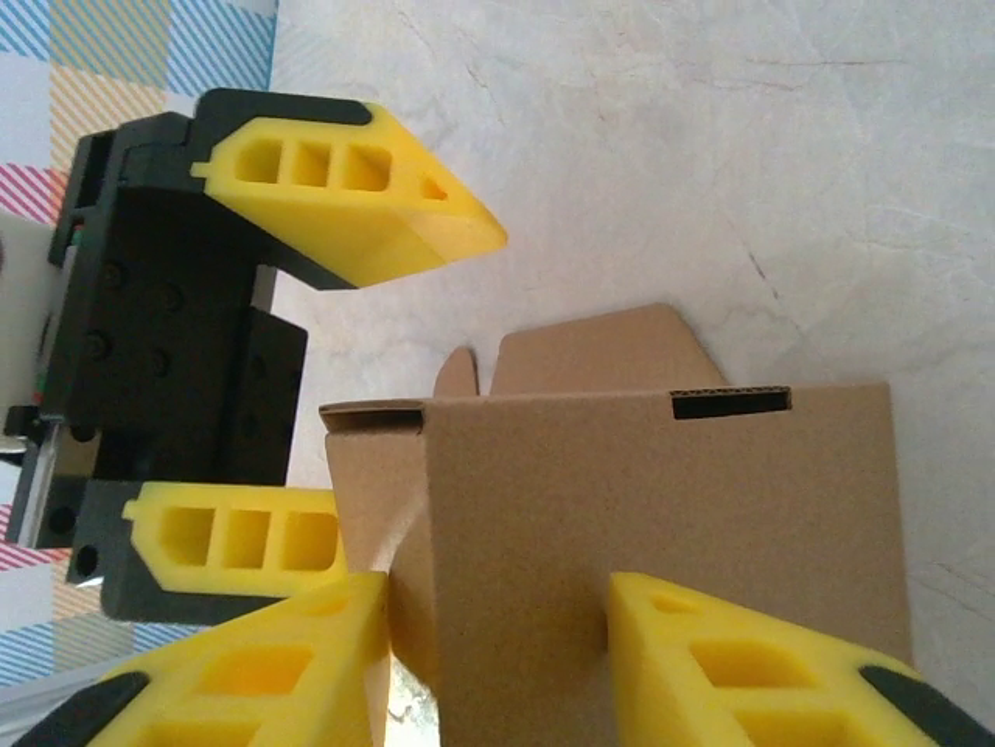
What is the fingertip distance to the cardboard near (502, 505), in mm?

My estimate: 20 mm.

